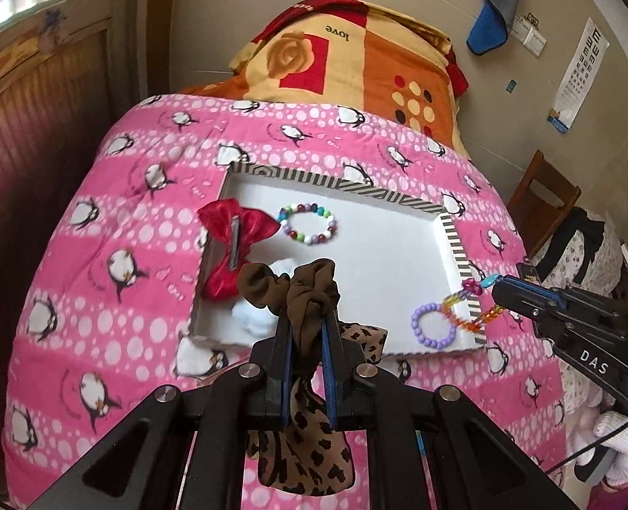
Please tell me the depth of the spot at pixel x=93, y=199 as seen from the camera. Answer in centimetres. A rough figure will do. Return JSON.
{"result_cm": 26}
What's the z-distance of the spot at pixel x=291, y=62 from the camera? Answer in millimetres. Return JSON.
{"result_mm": 443}
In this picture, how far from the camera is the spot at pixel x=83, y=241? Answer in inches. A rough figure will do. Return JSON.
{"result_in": 9}
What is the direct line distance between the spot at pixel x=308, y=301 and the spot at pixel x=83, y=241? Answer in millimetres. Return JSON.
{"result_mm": 290}
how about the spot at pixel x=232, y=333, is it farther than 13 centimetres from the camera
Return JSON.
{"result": true}
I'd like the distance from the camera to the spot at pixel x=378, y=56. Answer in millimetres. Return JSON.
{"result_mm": 477}
